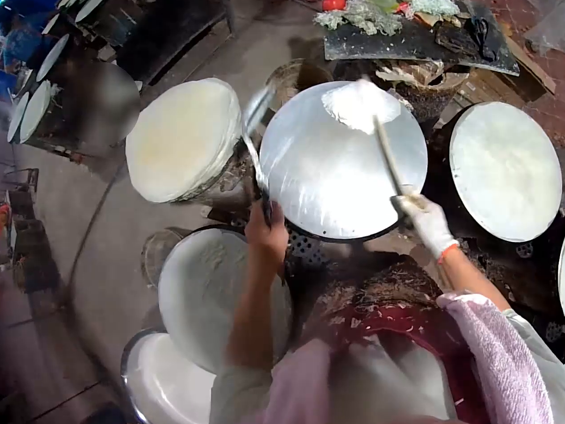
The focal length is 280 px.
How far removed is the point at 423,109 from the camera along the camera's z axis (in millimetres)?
817

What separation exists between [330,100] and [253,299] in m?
0.48

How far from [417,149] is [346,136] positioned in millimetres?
168

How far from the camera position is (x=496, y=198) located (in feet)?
1.72

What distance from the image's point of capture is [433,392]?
0.583 feet

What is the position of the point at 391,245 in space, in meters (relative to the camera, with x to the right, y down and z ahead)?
(0.571, 0.170, 1.363)

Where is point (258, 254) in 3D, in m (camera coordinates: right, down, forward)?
(-0.037, 0.065, 0.423)

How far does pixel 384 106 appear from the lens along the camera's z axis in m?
0.59

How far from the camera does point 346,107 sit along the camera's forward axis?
596 mm

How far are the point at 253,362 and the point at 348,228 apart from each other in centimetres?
34.6

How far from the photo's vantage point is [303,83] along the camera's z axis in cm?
117.4

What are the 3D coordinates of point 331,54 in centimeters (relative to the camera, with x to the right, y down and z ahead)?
(10.5, -42.8, 64.4)

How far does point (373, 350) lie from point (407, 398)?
89mm

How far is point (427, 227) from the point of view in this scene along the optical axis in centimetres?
45.3

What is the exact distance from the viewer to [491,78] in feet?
3.73

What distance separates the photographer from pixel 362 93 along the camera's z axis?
0.60m
